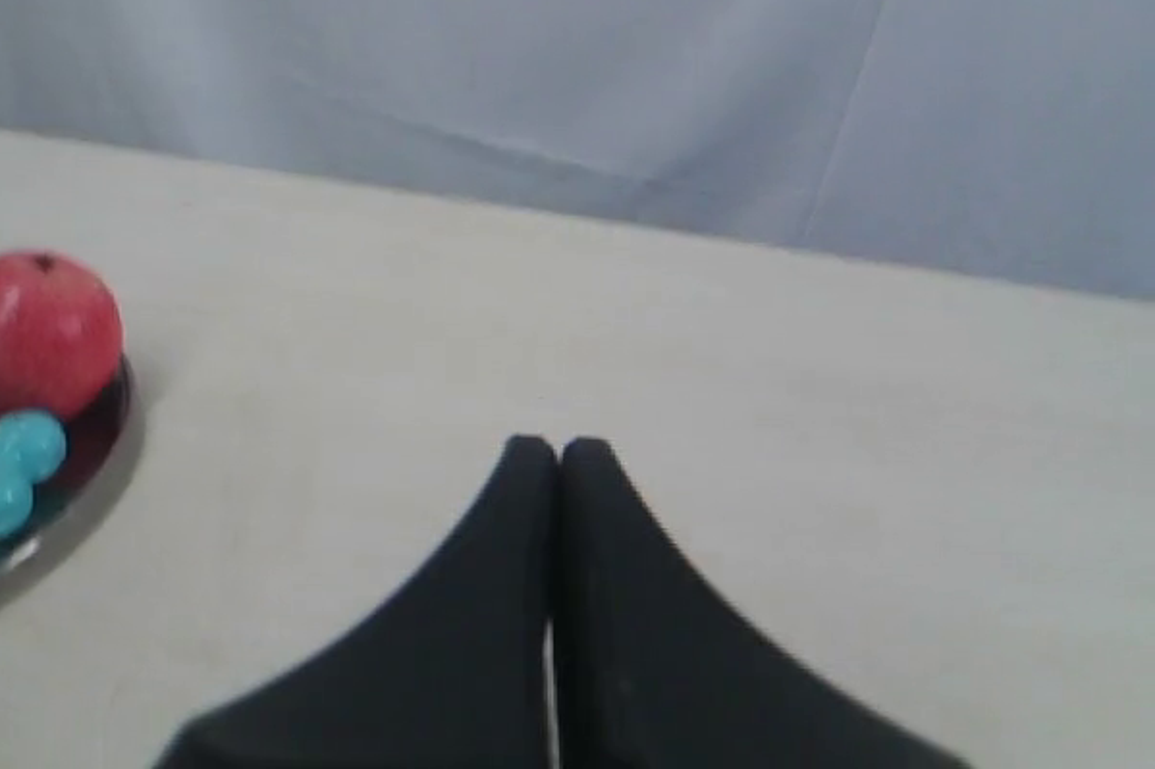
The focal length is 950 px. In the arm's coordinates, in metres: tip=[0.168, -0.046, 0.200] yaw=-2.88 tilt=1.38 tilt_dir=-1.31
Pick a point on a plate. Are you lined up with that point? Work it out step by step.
Plate: pixel (105, 432)
Spot straight below the gripper: below the image
Gap right in the image ≈ -0.199 m
Gap up in the image ≈ 0.262 m
Image right, in the arm's axes = (cos(yaw), sin(yaw)) = (cos(-2.88), sin(-2.88)) = (-0.966, -0.259)
Image up, in the arm's axes = (-sin(yaw), cos(yaw)) = (0.259, -0.966)
Move = gap right × image right + gap up × image up = -0.199 × (-0.966, -0.259) + 0.262 × (0.259, -0.966) = (0.260, -0.202) m
Goal = tip + move = (0.168, -0.046) + (0.260, -0.202) = (0.428, -0.248) m
Length of the move = √(0.260² + (-0.202)²) = 0.329 m
Lined up (within 0.02 m)? 0.329 ≥ 0.02, so no
